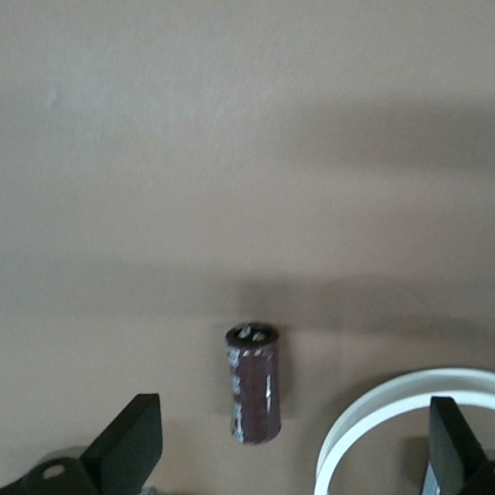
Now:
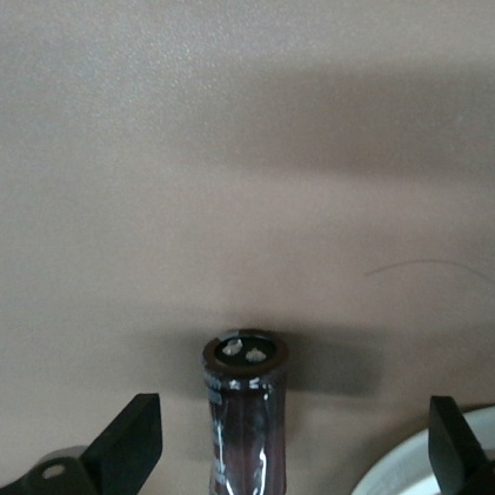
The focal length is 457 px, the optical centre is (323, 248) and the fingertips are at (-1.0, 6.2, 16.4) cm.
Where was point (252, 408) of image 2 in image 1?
[257, 368]
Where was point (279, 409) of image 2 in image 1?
[274, 370]
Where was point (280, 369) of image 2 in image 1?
[274, 343]
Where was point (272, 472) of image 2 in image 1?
[271, 411]
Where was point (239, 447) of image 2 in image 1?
[249, 393]
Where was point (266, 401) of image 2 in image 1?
[266, 363]
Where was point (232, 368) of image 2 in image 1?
[244, 344]
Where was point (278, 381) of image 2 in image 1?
[272, 351]
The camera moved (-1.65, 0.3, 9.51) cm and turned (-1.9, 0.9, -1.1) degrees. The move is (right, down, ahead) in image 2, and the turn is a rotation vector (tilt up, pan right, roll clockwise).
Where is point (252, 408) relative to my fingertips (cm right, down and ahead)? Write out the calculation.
Match in image 1: (257, 368)
Lens distortion: small
Corrected for the turn = (257, 368) rotated by (1.9, -0.9, 1.1) degrees = (248, 351)
Disparity in y = 351 − 408 = -57 px
Pixels from centre = 351 − 248 = 103 px
Depth = (focal length × move down − pixels from centre × move ahead) ÷ disparity = (457 × 0.3 − 103 × 9.51) ÷ (-57) = (137.1 − 979.53) ÷ (-57) = -842.43 ÷ (-57) = 14.8 cm
Right of the camera = (x − centre x) × depth ÷ focal length = (252 − 323) × 14.8 ÷ 457 = -2.3 cm
Down from the camera = (y − centre y) × depth ÷ focal length = (408 − 248) × 14.8 ÷ 457 = 5.2 cm
Offset = (right, down, depth) − fingertips = (-2.3, 5.2, 14.8) − (-1.0, 6.2, 16.4) = (-1.3, -1.0, -1.6) cm
Between the fingers? maybe
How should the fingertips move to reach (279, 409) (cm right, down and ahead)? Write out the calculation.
Match in image 1: (274, 370)
Lens distortion: small
Corrected for the turn = (274, 370) rotated by (1.9, -0.9, 1.1) degrees = (265, 353)
Disparity in y = 353 − 409 = -56 px
Pixels from centre = 353 − 248 = 105 px
Depth = (focal length × move down − pixels from centre × move ahead) ÷ disparity = (457 × 0.3 − 105 × 9.51) ÷ (-56) = (137.1 − 998.55) ÷ (-56) = -861.45 ÷ (-56) = 15.4 cm
Right of the camera = (x − centre x) × depth ÷ focal length = (279 − 323) × 15.4 ÷ 457 = -1.5 cm
Down from the camera = (y − centre y) × depth ÷ focal length = (409 − 248) × 15.4 ÷ 457 = 5.4 cm
Offset = (right, down, depth) − fingertips = (-1.5, 5.4, 15.4) − (-1.0, 6.2, 16.4) = (-0.5, -0.8, -1.0) cm
Between the fingers? yes
